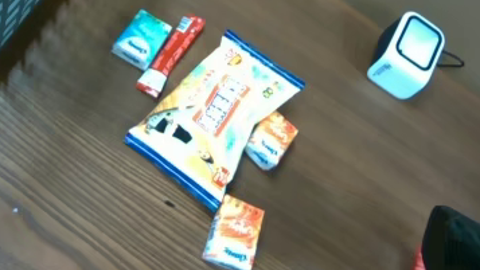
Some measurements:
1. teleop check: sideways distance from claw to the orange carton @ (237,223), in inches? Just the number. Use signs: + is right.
1.4
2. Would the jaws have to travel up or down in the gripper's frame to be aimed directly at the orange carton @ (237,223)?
down
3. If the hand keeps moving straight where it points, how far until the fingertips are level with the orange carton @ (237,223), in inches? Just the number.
12.0
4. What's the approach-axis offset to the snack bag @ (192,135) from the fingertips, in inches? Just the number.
15.0
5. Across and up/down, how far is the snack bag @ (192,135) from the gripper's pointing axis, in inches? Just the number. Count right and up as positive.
(-0.6, -9.0)
